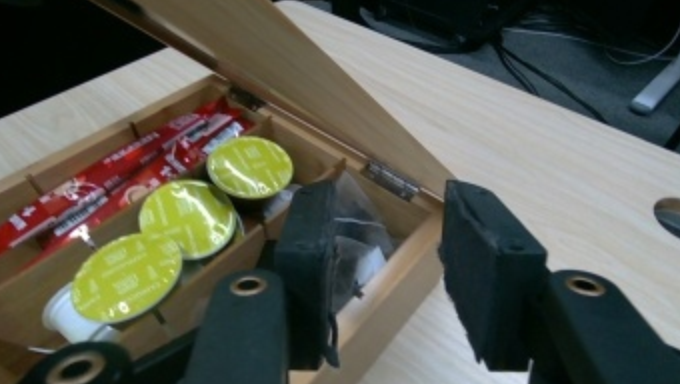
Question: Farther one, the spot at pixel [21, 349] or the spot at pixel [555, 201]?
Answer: spot at pixel [555, 201]

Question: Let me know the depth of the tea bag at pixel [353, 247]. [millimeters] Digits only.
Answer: 248

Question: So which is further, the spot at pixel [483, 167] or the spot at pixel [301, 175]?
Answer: spot at pixel [483, 167]

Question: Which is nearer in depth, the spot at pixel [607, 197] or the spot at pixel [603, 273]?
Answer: spot at pixel [603, 273]

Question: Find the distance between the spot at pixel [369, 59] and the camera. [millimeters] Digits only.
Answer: 513

